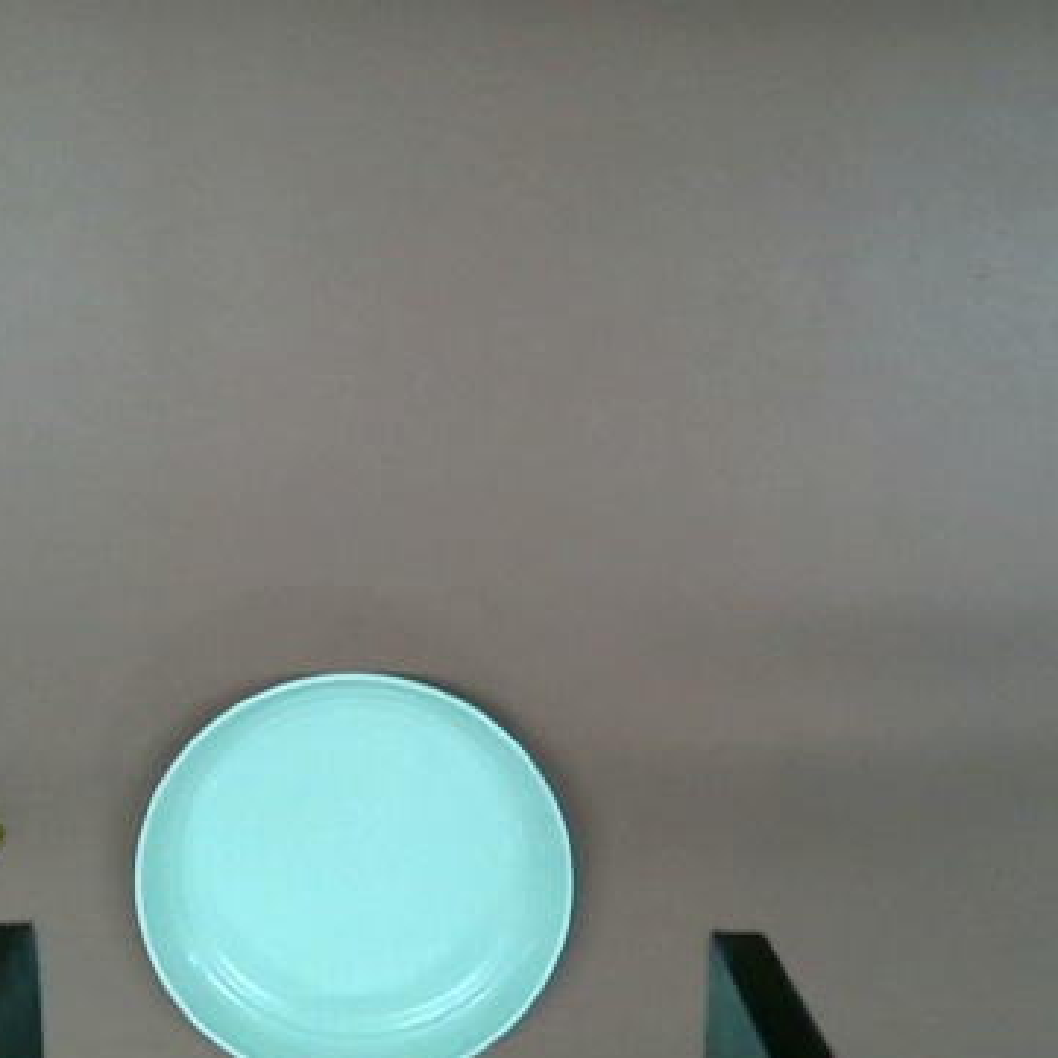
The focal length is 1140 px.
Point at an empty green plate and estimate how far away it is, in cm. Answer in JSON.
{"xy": [353, 883], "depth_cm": 53.2}
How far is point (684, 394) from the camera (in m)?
0.514
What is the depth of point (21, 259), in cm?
49.9
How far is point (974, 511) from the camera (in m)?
0.523
